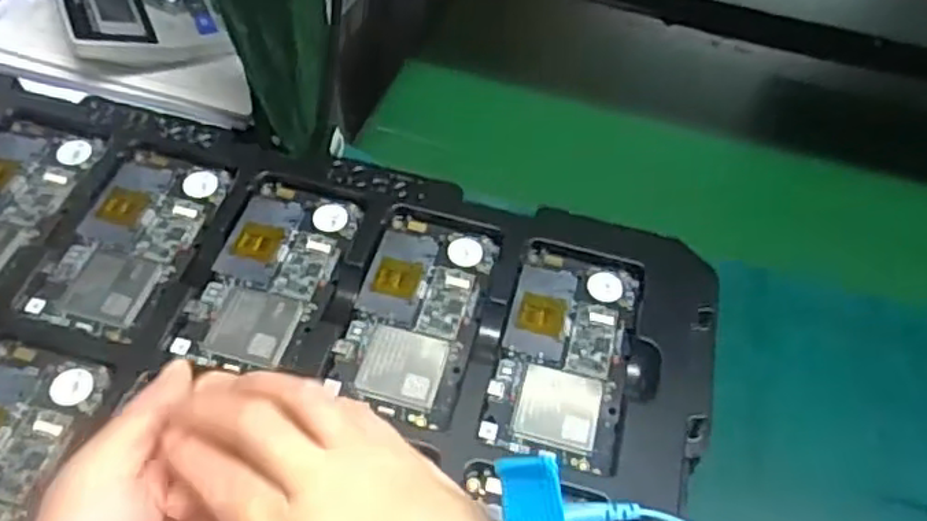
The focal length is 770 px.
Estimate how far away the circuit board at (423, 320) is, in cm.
42.8
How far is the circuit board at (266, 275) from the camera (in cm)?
43.3
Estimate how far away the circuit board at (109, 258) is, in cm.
44.2
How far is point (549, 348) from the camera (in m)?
0.414
